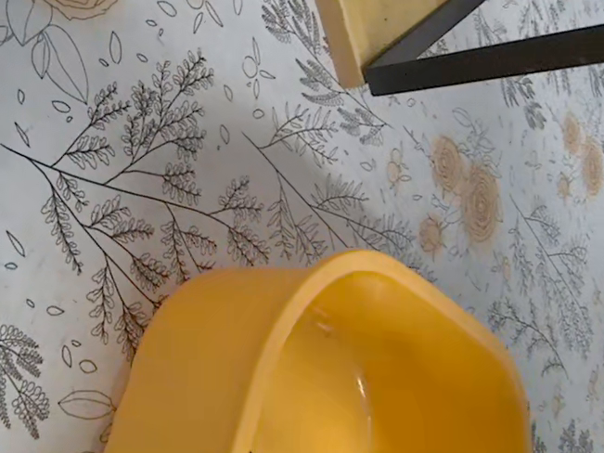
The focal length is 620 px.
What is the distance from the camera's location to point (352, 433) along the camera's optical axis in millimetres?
299

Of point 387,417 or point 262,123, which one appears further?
point 387,417

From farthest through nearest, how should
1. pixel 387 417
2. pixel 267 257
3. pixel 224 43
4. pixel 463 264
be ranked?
pixel 463 264
pixel 387 417
pixel 267 257
pixel 224 43

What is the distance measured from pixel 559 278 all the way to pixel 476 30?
176 millimetres

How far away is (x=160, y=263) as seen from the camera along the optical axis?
0.217m

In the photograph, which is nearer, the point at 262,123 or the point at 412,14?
the point at 262,123

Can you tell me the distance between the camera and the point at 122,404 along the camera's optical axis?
20.2 cm

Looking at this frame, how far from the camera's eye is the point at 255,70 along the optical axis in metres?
0.251

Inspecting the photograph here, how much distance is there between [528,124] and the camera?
1.466 feet

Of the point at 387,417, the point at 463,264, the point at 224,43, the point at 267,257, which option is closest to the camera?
the point at 224,43

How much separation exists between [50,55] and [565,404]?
0.423 m

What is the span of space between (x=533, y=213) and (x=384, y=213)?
0.542 feet

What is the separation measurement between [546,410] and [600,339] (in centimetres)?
9.8

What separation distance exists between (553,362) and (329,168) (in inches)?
10.13

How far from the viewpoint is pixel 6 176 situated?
169mm

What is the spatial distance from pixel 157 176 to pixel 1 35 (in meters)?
0.071

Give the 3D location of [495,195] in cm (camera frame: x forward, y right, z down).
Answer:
(41.3, 10.5, -2.0)

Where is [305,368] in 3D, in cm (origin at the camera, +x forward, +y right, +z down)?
(27.3, -0.2, 5.3)

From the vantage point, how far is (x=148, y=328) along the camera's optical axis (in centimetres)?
21.0

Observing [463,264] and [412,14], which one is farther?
[463,264]

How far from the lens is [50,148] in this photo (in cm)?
18.0

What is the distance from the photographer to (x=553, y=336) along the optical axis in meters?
0.479

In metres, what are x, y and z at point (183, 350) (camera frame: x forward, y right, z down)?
(0.193, -0.037, 0.035)
